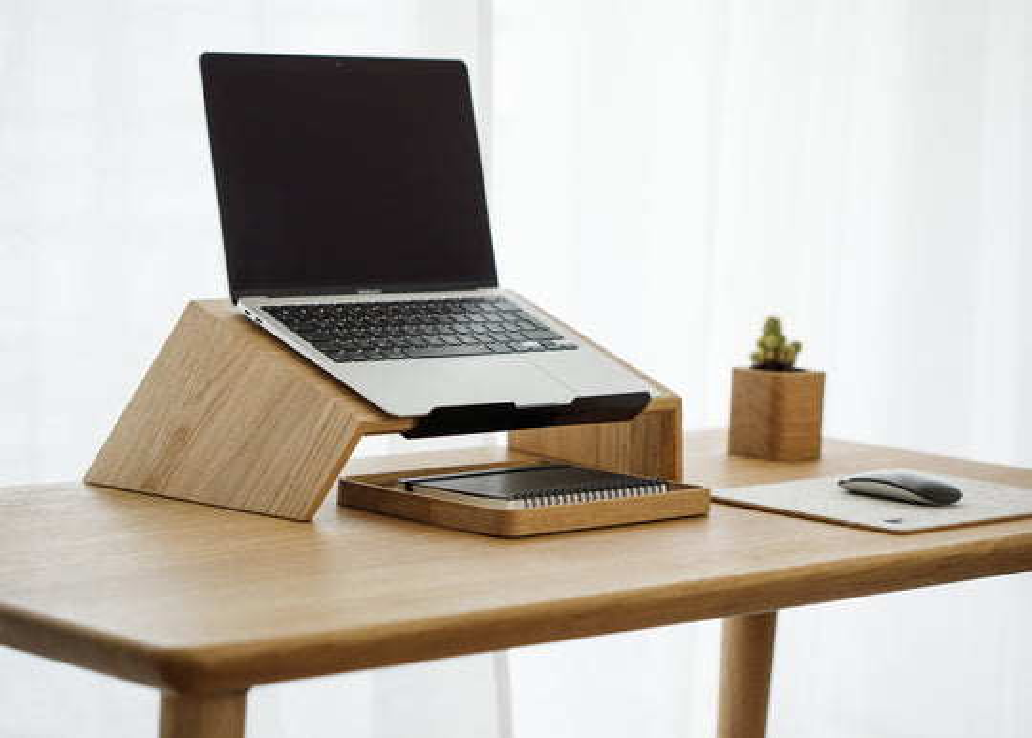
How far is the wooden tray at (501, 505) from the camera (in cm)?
190.5
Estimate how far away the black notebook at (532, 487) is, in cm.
193.9
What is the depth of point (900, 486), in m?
2.036
